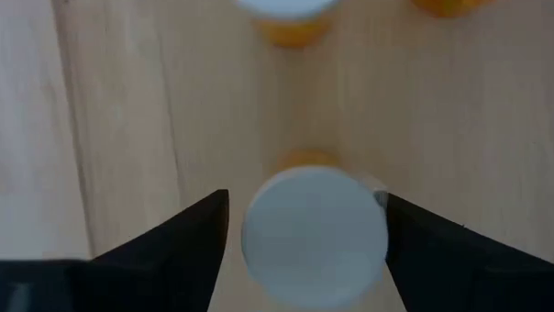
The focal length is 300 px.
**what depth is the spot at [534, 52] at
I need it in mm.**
Looks like 181 mm.

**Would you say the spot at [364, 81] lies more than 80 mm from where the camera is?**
yes

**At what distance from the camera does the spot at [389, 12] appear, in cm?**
Around 17.9 cm.

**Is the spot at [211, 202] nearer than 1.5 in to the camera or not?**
no

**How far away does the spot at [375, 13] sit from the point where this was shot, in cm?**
18.0 cm.

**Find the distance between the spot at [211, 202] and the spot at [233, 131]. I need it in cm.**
Approximately 11.3 cm.

